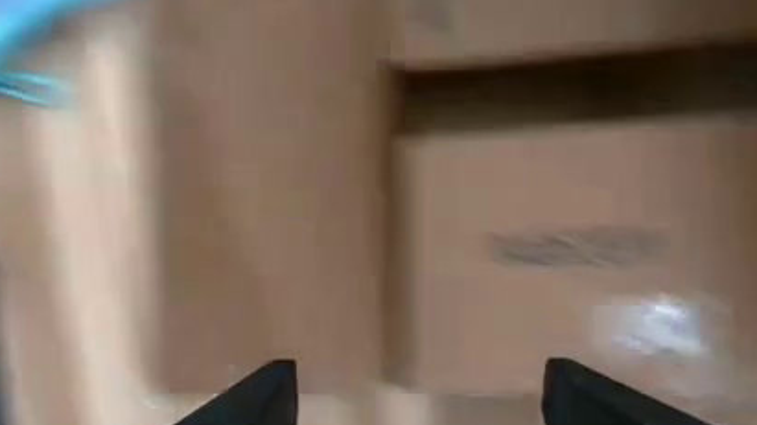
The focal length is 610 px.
what in-plane offset gets the end effector aligned with the cardboard at (492, 8) in the wrist cam view
Report lengths in cm. Roughly is fine. Answer in JSON. Positive means left and up.
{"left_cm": -4, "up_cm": 8}
Quick check: fingertips to the cardboard at (492, 8), along the approach axis, how far (cm)? Roughly is fine. Answer in JSON.
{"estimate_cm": 19}
